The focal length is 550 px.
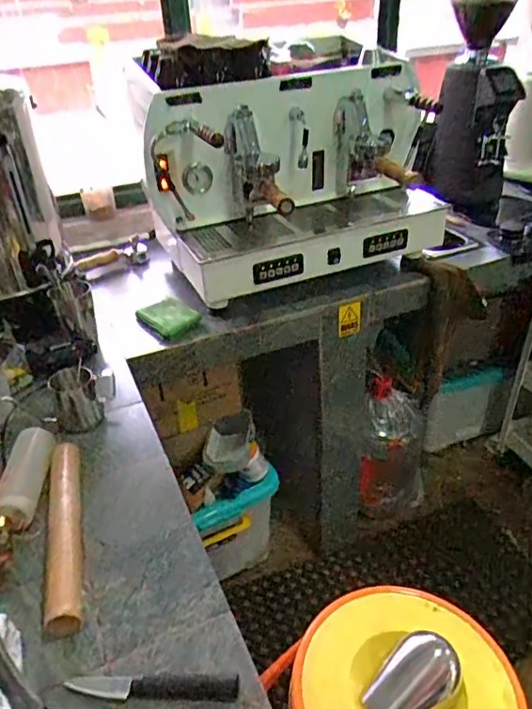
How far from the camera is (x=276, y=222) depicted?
1.35 meters

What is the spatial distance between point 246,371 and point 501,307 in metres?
0.77

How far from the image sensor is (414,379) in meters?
1.77

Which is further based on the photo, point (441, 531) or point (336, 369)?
point (441, 531)

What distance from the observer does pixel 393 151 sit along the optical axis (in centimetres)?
134.7

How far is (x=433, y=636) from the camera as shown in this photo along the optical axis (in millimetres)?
757

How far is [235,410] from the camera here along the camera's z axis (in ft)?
4.97

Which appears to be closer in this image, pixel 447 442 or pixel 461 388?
pixel 461 388

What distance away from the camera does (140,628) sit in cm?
66.7

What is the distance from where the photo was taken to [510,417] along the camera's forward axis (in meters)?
1.96

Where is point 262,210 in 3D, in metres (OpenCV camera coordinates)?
(-0.008, -0.341, 1.311)

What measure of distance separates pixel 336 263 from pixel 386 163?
271 millimetres

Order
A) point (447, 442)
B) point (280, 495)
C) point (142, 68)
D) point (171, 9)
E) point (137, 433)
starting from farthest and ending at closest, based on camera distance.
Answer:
point (447, 442) > point (280, 495) > point (171, 9) > point (142, 68) > point (137, 433)

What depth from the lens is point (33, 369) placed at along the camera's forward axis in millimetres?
1088

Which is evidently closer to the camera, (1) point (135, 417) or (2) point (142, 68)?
(1) point (135, 417)

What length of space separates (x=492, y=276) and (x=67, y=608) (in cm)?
131.0

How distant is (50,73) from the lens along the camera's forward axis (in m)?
1.49

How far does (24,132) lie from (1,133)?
0.06 metres

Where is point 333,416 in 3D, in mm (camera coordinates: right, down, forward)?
(198, 181, 1632)

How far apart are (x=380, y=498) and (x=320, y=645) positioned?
1114mm

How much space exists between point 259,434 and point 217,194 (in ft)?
2.22

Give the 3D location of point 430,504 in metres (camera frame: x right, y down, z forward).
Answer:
(0.557, 0.506, 1.869)

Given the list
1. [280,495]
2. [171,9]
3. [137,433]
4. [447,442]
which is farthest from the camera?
[447,442]
